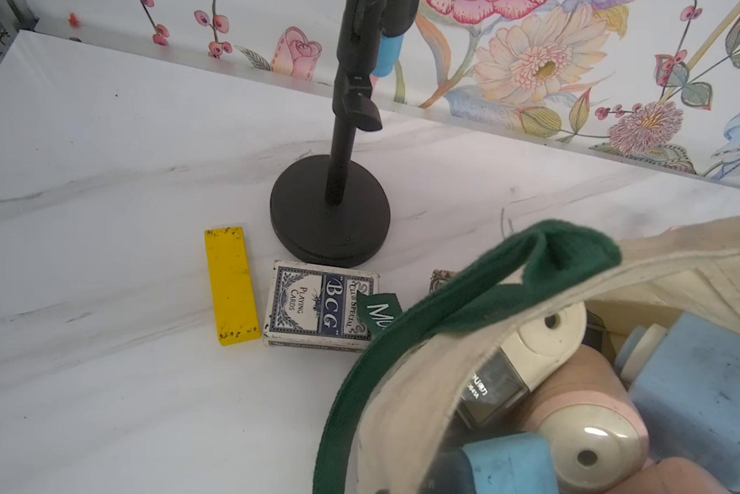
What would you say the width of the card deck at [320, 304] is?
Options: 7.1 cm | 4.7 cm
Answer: 7.1 cm
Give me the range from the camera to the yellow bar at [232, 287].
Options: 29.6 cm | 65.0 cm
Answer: 29.6 cm
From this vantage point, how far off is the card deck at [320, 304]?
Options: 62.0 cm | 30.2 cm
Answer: 30.2 cm
